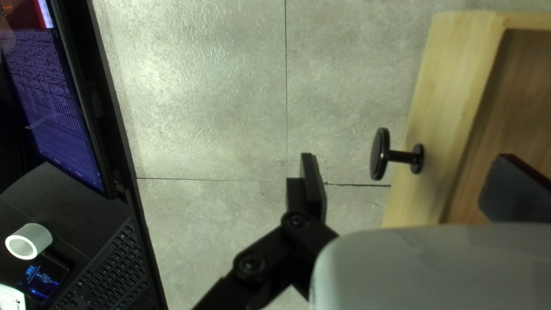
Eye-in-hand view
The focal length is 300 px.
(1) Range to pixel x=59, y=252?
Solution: 0.67 metres
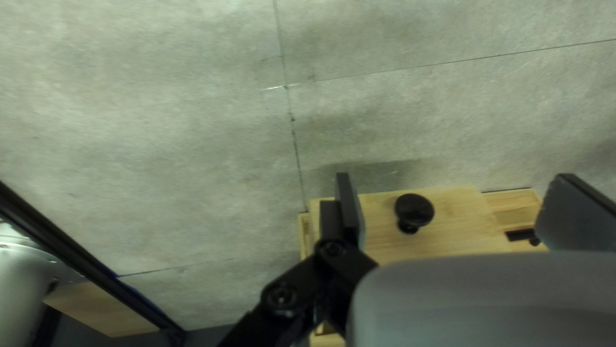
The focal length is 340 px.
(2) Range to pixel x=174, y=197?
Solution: 0.41 metres
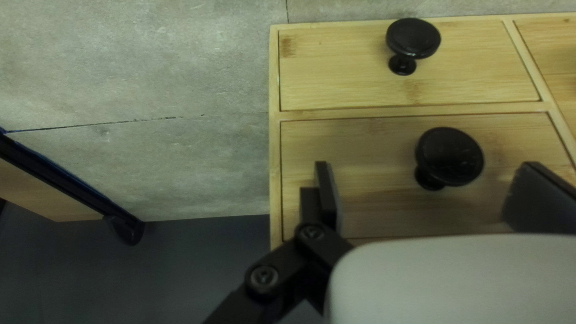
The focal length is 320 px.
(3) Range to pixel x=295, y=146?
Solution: 0.18 metres
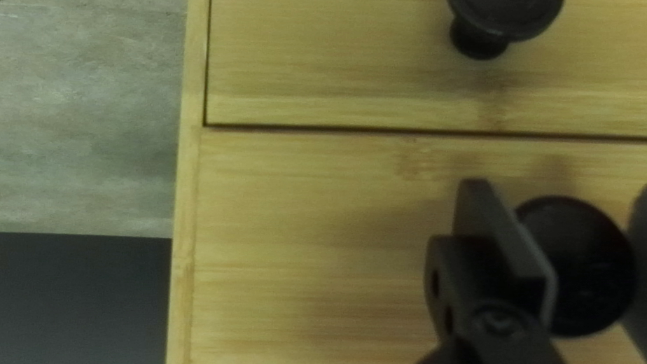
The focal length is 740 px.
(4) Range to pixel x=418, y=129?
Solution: 0.21 metres
